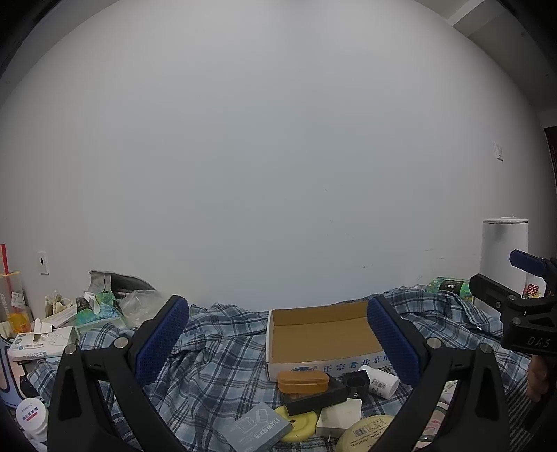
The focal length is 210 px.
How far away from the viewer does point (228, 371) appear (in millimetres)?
282

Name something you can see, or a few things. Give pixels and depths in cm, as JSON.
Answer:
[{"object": "black tray", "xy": [315, 398], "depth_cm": 17.7}, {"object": "plaid cloth", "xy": [216, 354], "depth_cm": 31.0}, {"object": "cardboard box", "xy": [320, 333], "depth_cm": 38.2}]

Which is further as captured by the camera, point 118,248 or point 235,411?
point 118,248

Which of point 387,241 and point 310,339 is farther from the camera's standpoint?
point 387,241

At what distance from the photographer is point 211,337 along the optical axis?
0.347 meters

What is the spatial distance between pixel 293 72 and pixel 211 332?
662 millimetres

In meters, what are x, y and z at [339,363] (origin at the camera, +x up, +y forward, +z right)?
(-0.174, 0.243, 0.083)

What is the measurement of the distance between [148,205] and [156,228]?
0.064 meters

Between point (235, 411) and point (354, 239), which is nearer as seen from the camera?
point (235, 411)

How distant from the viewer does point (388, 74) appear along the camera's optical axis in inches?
19.10

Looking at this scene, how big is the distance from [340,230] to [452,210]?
1.463ft

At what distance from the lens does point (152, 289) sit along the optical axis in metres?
0.449

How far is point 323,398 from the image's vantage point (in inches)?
6.98

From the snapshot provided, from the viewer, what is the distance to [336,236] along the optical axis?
521 millimetres

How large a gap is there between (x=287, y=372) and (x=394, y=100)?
2.431 ft

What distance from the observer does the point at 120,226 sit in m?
0.466

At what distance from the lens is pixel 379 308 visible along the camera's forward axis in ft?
0.304

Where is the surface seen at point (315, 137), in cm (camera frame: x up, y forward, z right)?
(24.5, 49.3, 9.4)
